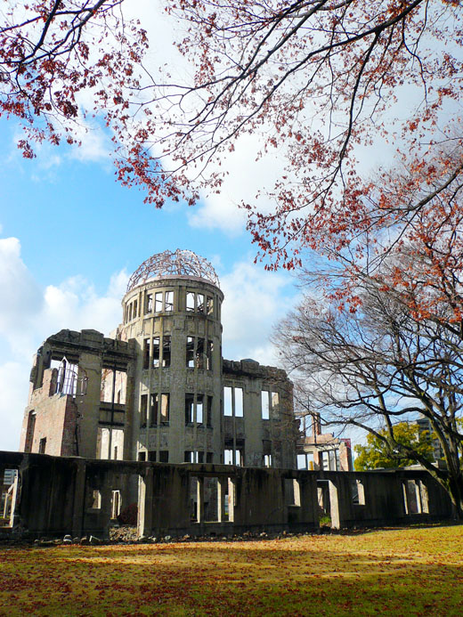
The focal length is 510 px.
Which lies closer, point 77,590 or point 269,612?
point 269,612

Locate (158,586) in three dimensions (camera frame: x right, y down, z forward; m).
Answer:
(-1.21, 4.58, 8.42)

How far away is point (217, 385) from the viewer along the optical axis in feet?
115

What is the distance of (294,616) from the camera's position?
661cm

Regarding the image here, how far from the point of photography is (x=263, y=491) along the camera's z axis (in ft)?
73.6

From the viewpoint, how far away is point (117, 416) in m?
33.7

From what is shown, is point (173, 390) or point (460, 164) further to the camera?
point (173, 390)

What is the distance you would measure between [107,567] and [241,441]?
91.3ft

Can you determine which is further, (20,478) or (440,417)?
(440,417)

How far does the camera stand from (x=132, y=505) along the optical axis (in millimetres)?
28672

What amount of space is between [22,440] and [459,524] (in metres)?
24.9

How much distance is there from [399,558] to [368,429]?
9.66 m

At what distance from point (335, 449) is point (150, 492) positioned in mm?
25939

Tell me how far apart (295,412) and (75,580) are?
14956 mm

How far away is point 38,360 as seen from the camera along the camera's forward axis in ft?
105

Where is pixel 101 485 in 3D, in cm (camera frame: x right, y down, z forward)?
(-465, 636, 1833)

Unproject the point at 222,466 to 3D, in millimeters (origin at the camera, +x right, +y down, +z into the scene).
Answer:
(-389, 6601, 21266)

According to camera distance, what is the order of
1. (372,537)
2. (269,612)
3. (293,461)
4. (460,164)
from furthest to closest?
(293,461) → (372,537) → (460,164) → (269,612)

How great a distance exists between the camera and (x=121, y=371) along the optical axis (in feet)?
116

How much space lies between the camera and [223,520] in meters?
21.2

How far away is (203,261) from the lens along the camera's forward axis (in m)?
37.6

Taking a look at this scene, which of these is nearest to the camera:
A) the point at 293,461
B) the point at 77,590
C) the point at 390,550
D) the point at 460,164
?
the point at 77,590

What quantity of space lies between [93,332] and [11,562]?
23.1 m
